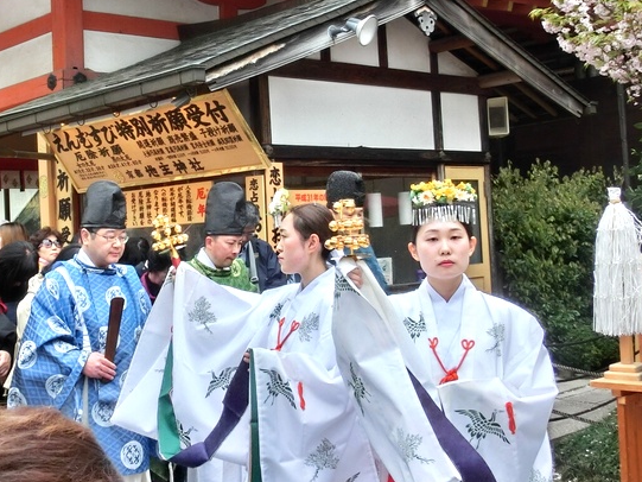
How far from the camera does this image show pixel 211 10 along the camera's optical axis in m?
8.95

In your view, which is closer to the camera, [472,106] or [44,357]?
[44,357]

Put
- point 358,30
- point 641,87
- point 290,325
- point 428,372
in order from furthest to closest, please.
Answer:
1. point 641,87
2. point 358,30
3. point 290,325
4. point 428,372

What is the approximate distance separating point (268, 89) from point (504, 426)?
458cm

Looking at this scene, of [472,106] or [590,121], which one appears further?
[590,121]

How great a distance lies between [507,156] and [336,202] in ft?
31.7

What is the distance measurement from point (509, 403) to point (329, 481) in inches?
30.3

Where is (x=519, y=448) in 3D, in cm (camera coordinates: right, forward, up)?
(62, 306, -66)

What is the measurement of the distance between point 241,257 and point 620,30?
4.96 meters

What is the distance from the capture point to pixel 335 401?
337 cm

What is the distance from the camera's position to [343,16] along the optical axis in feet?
21.6

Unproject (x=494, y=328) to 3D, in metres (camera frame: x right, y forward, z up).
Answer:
(0.59, 3.31, -0.30)

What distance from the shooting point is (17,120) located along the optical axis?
23.8ft

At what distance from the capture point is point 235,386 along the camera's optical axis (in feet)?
11.7

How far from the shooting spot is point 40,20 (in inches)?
313

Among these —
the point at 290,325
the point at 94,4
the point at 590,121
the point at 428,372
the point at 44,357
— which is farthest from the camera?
the point at 590,121

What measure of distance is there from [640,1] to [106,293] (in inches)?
259

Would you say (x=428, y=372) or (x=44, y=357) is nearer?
(x=428, y=372)

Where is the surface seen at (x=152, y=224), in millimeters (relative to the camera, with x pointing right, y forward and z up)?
(-1504, 7840, 142)

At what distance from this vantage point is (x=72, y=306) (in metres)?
4.53

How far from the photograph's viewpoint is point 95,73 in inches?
308

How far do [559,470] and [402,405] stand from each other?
4.25 metres

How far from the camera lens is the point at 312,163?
7492 millimetres
